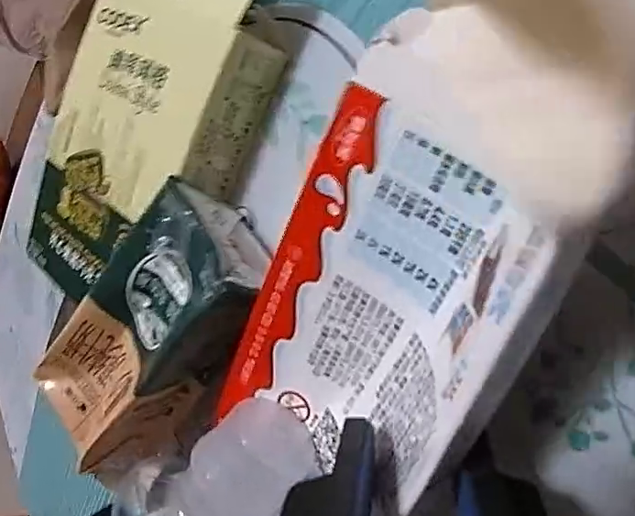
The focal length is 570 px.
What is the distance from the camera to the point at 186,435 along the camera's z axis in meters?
0.202

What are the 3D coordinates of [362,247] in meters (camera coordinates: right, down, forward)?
(0.010, -0.002, 0.122)

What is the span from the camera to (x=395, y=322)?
117 mm

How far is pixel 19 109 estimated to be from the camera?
1.298 meters

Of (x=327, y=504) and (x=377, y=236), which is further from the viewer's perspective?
(x=377, y=236)

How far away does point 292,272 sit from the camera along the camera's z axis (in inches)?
5.38

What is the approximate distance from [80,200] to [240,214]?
0.239 feet

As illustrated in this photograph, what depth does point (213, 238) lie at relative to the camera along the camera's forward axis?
0.160 metres

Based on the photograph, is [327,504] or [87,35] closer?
[327,504]

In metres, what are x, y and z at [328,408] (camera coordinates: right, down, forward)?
(0.002, 0.036, 0.131)

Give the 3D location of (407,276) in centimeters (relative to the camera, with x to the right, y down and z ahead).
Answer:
(1.8, 0.4, 11.4)

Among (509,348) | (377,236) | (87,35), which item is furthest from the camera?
(87,35)

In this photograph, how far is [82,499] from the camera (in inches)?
11.89

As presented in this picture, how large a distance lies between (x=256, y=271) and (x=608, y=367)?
102 mm

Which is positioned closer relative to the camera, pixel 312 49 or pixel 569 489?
pixel 569 489

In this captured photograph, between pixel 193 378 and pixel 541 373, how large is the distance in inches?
4.32

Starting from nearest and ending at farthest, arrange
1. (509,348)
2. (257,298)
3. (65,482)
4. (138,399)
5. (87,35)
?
(509,348), (257,298), (138,399), (87,35), (65,482)

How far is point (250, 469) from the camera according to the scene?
13.3cm

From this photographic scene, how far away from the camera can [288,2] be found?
0.204 m

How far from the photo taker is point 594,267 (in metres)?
0.111

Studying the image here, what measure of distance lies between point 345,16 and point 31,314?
0.337 m

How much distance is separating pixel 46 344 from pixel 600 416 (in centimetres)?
35.5

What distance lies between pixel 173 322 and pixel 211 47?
0.301 feet
